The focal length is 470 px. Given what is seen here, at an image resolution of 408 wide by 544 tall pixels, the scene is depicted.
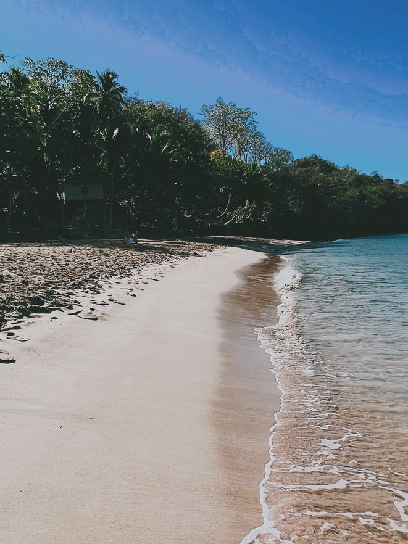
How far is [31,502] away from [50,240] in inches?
1013

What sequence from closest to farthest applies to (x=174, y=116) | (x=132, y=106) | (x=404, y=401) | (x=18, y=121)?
1. (x=404, y=401)
2. (x=18, y=121)
3. (x=132, y=106)
4. (x=174, y=116)

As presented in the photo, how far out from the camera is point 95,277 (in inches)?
514

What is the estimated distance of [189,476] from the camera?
10.7 feet

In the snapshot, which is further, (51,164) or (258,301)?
(51,164)

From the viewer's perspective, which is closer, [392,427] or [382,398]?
[392,427]

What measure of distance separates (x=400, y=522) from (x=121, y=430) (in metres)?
2.22

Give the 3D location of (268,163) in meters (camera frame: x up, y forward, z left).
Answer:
(13.73, 66.62, -8.65)

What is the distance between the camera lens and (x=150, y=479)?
311 cm

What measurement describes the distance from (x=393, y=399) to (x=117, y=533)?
160 inches

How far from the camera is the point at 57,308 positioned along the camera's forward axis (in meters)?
7.96

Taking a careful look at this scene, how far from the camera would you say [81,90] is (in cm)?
3728

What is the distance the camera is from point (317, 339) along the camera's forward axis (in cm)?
896

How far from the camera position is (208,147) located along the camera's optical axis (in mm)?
51258

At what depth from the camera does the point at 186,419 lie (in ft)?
14.1

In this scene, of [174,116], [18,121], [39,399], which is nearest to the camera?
[39,399]

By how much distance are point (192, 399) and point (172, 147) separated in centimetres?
3853

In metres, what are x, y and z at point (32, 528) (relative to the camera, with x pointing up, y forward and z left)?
(-1.43, 2.41, 0.95)

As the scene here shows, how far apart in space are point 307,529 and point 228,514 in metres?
0.52

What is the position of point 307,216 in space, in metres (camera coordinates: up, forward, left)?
(6.93, 68.04, -14.52)

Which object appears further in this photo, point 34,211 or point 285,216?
point 285,216

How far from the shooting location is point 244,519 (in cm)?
287

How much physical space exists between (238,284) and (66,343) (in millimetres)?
12665
